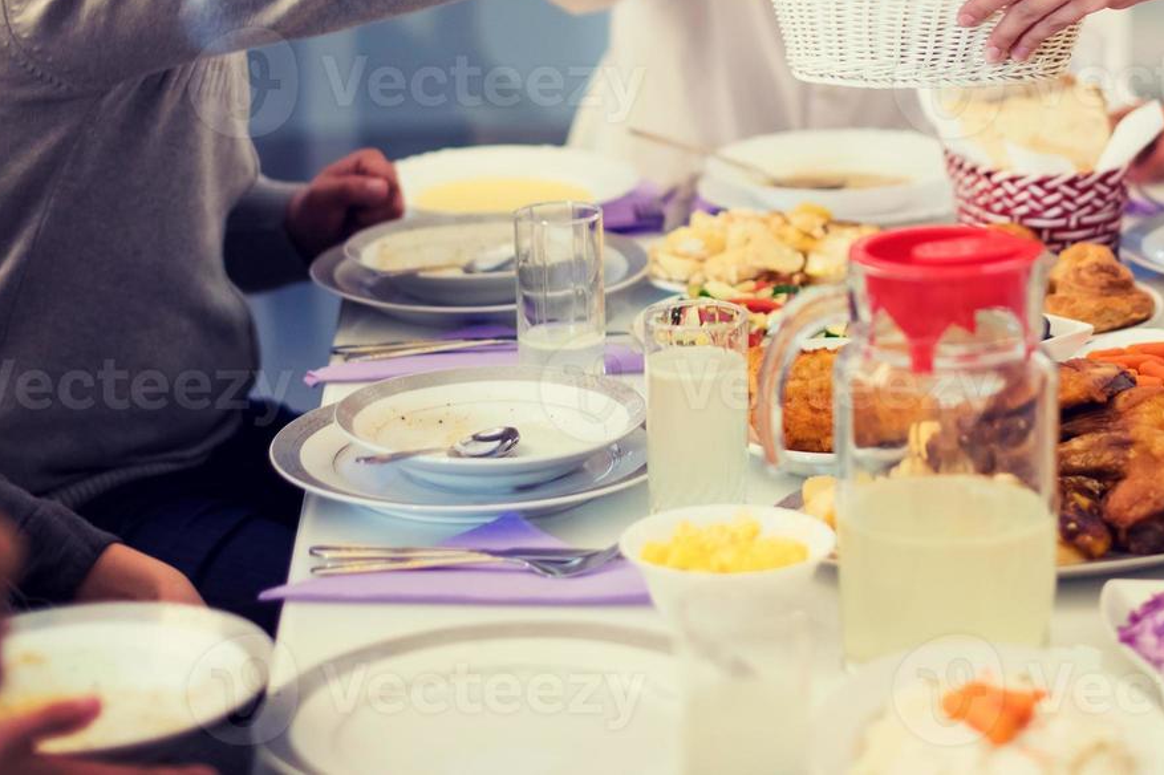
Find the real distance, not the image one, between the clear glass pitcher seen at (935, 437) and the plate of fried food seen at (1122, 471). Answer: approx. 0.21 meters
Find the real distance, not the image one, between the purple napkin seen at (478, 576) and the white wicker bread basket seen at (887, 24). Answer: approx. 0.53 meters
Find the real distance, not the image one, between the white ceramic plate seen at (1156, 562) and pixel (972, 381). Answer: approx. 0.22 meters
Find the real distance, not the image one, between pixel (883, 512) and pixel (179, 531). Answer: approx. 0.99 meters
I need to know: is the white wicker bread basket seen at (887, 24) nearer the camera than the white ceramic plate seen at (1156, 562) is? (Y/N) Answer: N
quick check: the clear glass pitcher seen at (935, 437) or pixel (179, 531) closer to cam? Answer: the clear glass pitcher seen at (935, 437)
How far does the plate of fried food seen at (1122, 471) lie from the point of view of this shot? Answer: approx. 1.89 meters
